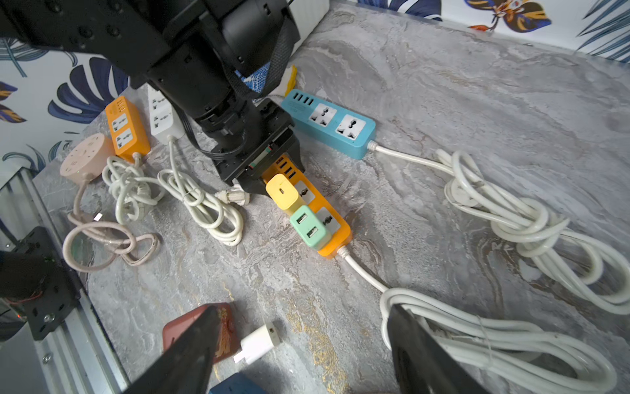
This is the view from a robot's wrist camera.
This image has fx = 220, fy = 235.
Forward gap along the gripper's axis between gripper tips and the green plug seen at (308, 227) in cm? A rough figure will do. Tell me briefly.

Roughly 14 centimetres ahead of the tips.

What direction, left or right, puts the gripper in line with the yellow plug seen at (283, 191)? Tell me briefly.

Left, that's it.

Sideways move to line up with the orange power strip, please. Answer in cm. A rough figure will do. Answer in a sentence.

I'd say 3 centimetres to the right.

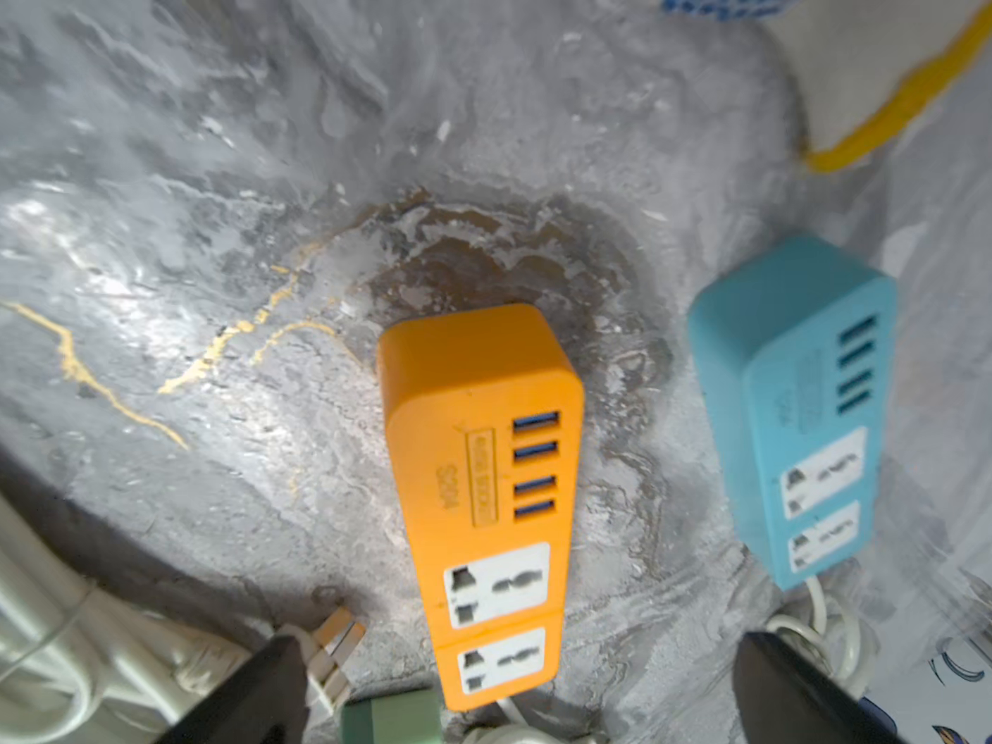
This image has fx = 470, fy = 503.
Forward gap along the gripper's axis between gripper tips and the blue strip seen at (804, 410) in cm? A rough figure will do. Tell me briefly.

Roughly 7 centimetres ahead of the tips.

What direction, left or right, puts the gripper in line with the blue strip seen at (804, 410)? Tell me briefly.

Right, that's it.

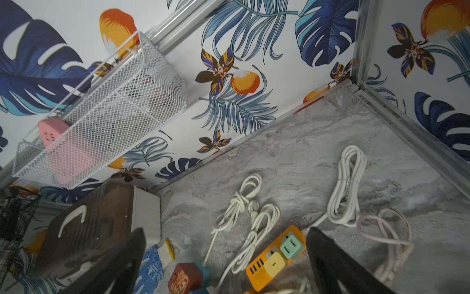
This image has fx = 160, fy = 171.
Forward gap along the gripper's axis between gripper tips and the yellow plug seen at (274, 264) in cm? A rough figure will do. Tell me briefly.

Roughly 16 centimetres ahead of the tips.

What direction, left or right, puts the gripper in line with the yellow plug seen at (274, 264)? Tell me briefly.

Right, that's it.

